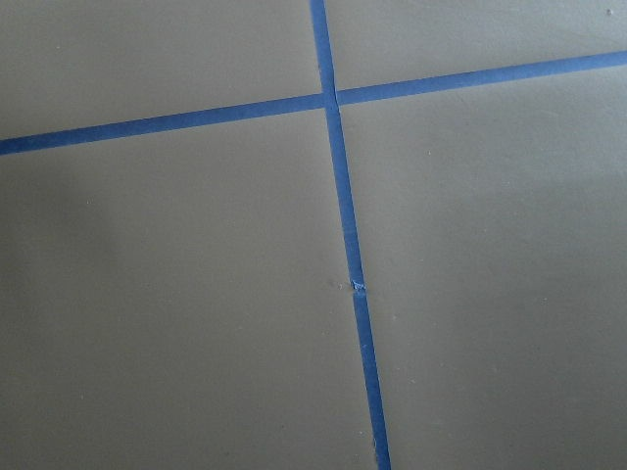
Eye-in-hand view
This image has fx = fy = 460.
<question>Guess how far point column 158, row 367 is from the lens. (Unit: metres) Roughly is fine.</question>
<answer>0.32 metres</answer>
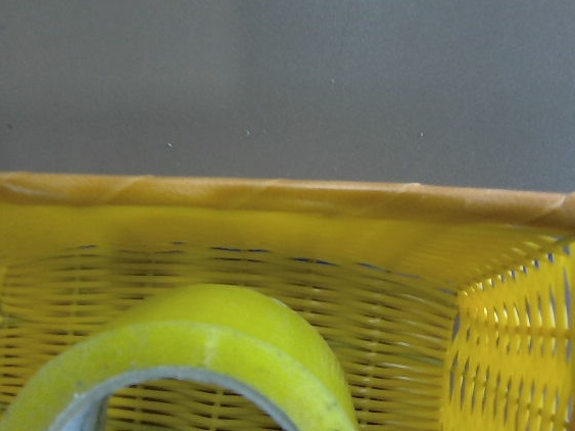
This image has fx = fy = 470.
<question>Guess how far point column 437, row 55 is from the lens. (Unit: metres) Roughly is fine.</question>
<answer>0.21 metres</answer>
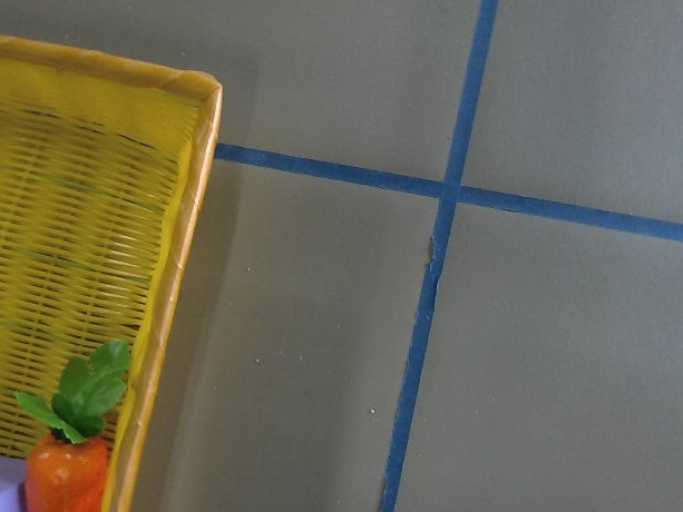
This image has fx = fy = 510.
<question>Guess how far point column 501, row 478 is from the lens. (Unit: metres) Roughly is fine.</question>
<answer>0.31 metres</answer>
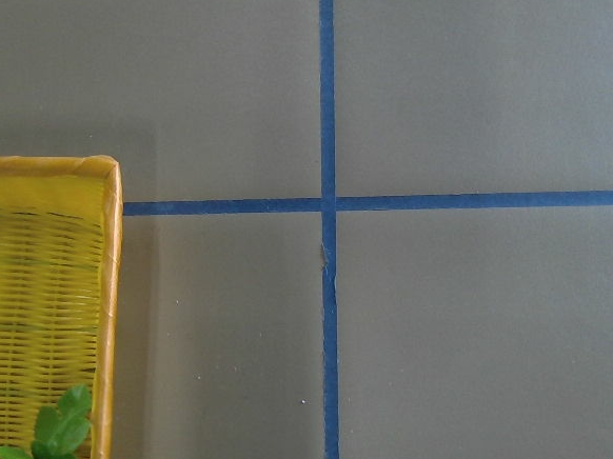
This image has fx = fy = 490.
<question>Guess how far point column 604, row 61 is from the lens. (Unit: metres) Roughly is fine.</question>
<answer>0.34 metres</answer>
